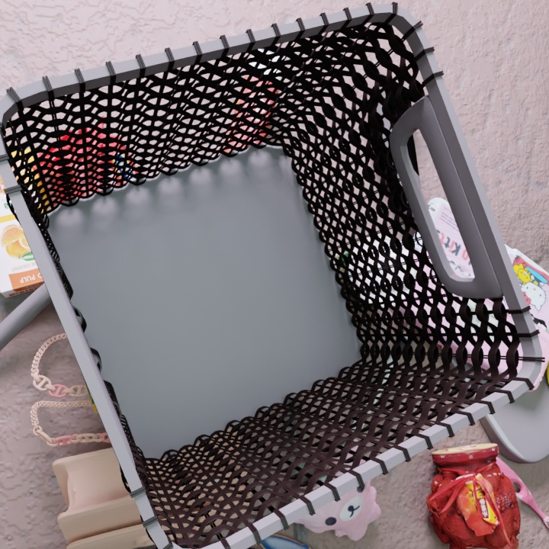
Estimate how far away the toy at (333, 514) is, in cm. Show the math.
Edges: (305, 527), (375, 488)
Actual span ~ 7.9 cm
Span in the image = sqrt((375 - 305)**2 + (527 - 488)**2) = 80 px
Focal length ~ 700 px
Depth = focal length * actual span / span in the image = 700 * 7.9 / 80 = 69.1 cm
